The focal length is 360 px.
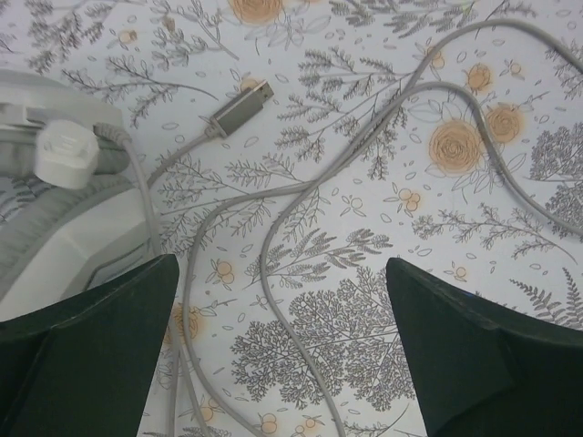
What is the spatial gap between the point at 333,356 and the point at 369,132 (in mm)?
166

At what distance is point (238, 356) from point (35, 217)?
0.525 feet

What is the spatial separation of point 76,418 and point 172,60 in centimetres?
23.7

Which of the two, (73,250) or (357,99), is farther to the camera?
(357,99)

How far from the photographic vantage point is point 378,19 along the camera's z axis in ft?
0.854

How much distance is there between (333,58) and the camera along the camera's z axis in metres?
0.259

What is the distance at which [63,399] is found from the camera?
0.077 metres

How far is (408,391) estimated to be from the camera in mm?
265

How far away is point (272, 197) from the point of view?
258 mm

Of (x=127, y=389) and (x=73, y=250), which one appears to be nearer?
(x=127, y=389)

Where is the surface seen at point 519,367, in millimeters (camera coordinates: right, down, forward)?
(45, 28, 68)

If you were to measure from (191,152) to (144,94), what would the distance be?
0.053 m

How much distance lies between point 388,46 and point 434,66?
0.038 m

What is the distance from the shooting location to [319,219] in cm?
26.0

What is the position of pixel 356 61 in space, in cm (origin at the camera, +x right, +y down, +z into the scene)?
(5.3, -11.7, 26.0)

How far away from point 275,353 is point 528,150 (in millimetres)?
243

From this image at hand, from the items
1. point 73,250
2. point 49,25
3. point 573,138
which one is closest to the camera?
point 73,250

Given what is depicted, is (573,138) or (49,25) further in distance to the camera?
(573,138)

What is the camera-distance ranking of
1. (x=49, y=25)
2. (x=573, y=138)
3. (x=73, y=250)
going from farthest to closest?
(x=573, y=138), (x=49, y=25), (x=73, y=250)

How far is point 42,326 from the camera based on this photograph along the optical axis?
77 mm

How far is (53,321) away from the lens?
0.081 metres

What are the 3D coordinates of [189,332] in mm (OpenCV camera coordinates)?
(-68, 79, 255)

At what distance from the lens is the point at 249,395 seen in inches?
10.18
